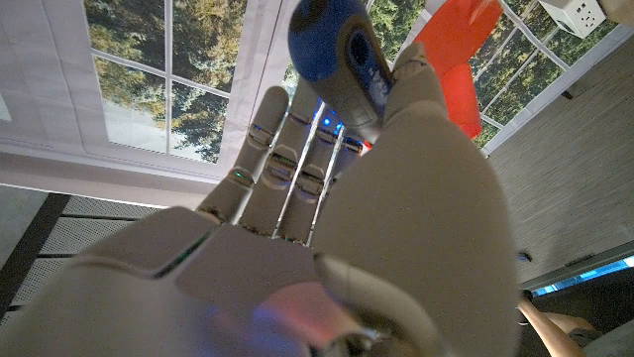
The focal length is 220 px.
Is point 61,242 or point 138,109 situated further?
point 61,242

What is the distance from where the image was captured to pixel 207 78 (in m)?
0.465

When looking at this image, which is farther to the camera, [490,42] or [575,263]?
[575,263]

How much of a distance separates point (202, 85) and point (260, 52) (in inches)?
5.61

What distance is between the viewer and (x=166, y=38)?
0.403 m

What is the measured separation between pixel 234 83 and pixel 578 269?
1.949 metres

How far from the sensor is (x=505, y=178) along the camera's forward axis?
1.643 metres

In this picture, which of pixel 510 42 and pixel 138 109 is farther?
pixel 510 42

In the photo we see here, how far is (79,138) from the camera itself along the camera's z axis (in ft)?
1.640

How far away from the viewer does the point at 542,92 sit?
0.704 metres

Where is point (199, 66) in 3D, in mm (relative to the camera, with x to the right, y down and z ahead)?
(-246, -223, 446)

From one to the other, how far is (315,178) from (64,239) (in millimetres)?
1568

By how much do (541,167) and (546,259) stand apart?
0.552m

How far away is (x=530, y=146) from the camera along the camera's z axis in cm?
153.3

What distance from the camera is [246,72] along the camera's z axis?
472mm

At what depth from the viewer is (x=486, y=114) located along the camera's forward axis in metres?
0.723

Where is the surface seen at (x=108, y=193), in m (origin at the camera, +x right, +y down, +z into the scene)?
(-0.597, 0.020, 0.619)
